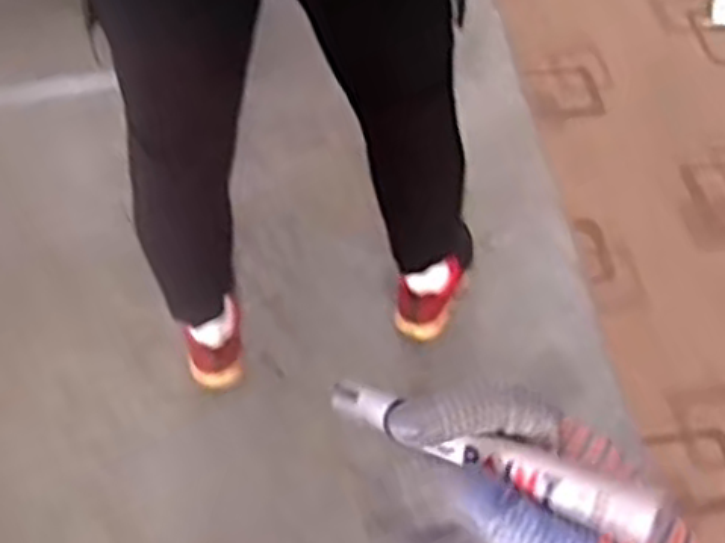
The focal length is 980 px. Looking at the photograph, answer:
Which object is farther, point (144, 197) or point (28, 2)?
point (28, 2)

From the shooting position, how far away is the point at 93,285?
1618mm

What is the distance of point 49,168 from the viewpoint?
5.745ft

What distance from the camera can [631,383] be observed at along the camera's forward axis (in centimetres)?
164.9

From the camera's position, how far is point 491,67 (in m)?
1.909

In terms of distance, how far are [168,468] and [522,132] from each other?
2.950ft

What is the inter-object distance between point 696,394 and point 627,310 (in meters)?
0.181

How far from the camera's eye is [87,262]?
164.8 centimetres

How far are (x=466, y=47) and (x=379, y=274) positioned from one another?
1.795 ft

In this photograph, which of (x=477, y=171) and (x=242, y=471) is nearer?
(x=242, y=471)

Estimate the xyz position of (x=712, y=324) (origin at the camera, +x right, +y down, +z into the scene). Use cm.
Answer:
(59.2, 9.0, 166.5)

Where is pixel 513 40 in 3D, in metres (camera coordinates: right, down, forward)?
(0.305, -0.464, 1.990)

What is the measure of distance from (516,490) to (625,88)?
5.721ft

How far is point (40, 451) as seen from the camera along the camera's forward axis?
4.846 feet

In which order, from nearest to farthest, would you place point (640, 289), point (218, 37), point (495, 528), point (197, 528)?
point (495, 528), point (218, 37), point (197, 528), point (640, 289)

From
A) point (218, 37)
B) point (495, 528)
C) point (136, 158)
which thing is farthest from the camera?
point (136, 158)

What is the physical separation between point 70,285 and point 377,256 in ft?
1.673

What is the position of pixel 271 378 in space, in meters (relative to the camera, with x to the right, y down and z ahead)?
(-0.145, 0.173, 1.572)

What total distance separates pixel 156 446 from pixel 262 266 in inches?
13.70

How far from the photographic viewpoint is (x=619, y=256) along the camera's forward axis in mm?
1728

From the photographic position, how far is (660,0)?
217.6 cm

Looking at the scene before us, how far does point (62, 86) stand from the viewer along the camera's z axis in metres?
1.783

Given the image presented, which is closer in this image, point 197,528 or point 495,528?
point 495,528
